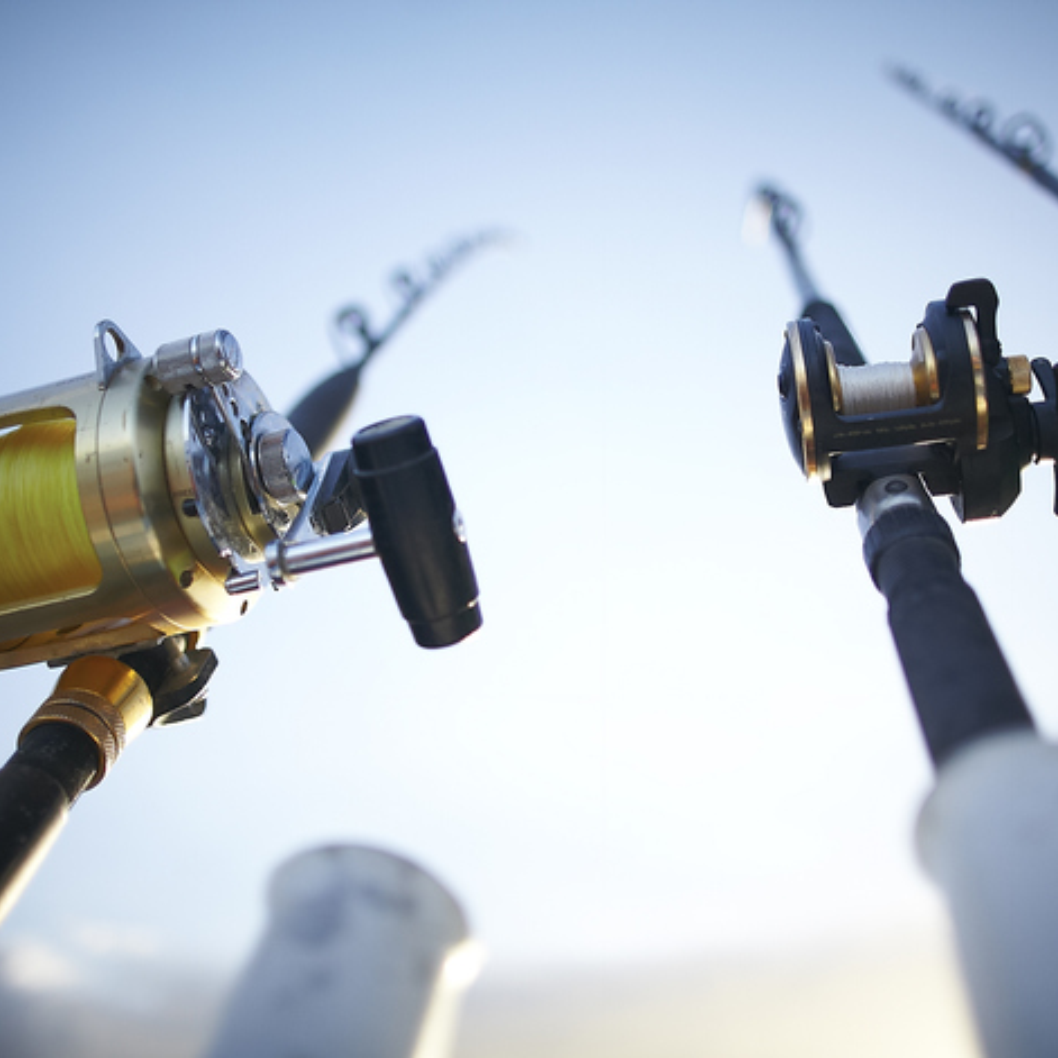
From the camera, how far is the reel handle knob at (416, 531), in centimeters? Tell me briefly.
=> I'd say 31.2 centimetres.
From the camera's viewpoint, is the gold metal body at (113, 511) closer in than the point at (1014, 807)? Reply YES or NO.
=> NO
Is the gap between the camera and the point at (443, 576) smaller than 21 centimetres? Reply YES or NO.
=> NO
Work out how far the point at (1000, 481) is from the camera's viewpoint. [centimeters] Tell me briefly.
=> 36.3 centimetres, roughly.
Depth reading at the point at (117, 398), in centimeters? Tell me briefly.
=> Roughly 37.1 centimetres.
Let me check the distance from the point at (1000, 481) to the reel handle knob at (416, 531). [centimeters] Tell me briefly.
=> Around 18.5 centimetres.
